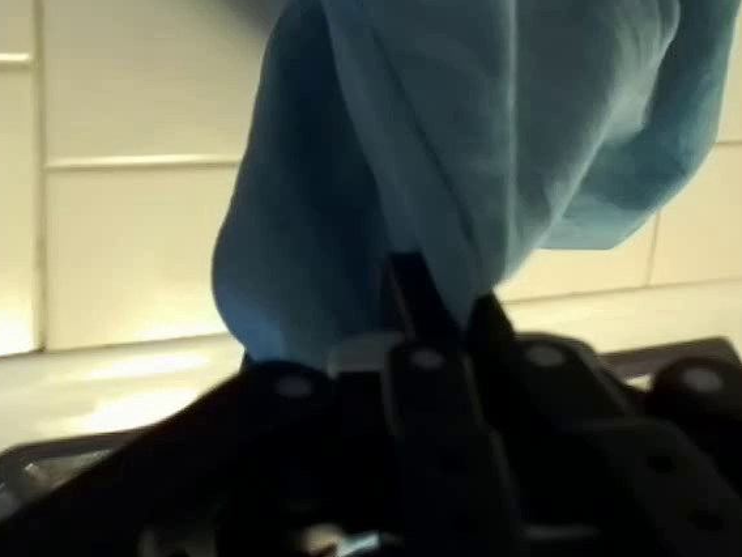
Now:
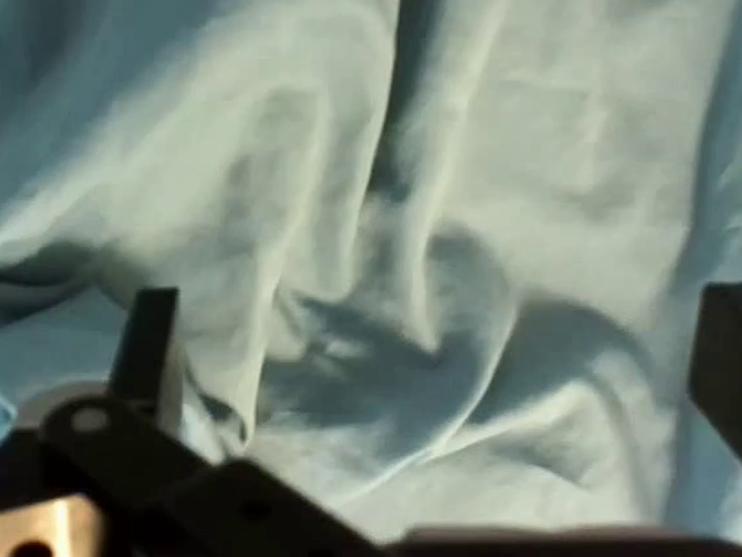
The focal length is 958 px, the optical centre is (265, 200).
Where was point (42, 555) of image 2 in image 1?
on the gripper
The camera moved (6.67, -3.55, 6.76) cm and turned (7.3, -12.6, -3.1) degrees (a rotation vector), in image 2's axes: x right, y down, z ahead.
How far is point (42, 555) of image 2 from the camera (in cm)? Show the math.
In image 1: it moves with the camera, so can't triangulate
Estimated depth ≈ 11.4 cm
